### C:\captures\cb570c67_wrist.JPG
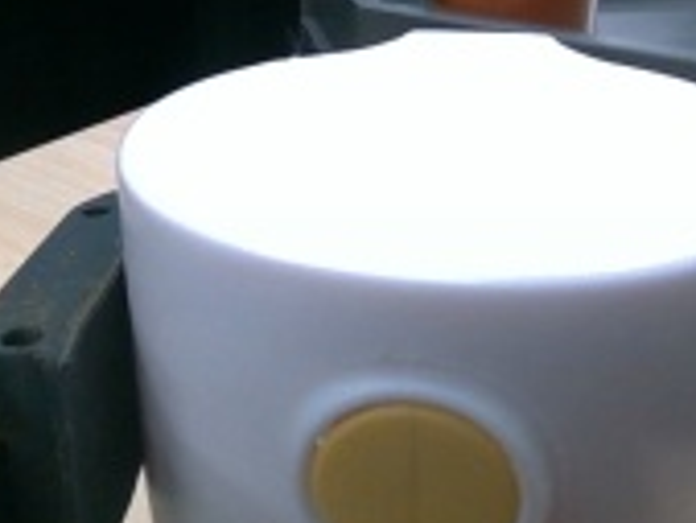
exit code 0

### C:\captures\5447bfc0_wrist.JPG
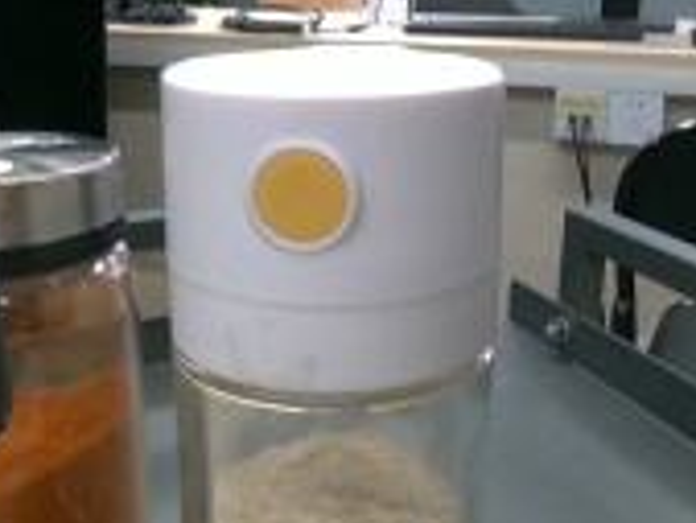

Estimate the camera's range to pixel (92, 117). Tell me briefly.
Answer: Estimated at 59.2 in.
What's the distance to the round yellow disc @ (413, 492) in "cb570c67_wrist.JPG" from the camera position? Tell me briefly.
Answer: Somewhere near 2.7 in.
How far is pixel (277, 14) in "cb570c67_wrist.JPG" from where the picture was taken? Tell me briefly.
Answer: It's roughly 65.7 in from the lens.
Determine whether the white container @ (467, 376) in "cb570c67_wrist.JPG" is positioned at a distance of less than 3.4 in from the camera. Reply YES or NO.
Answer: YES
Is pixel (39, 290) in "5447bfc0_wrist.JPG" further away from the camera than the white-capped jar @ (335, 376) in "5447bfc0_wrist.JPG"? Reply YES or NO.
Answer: YES
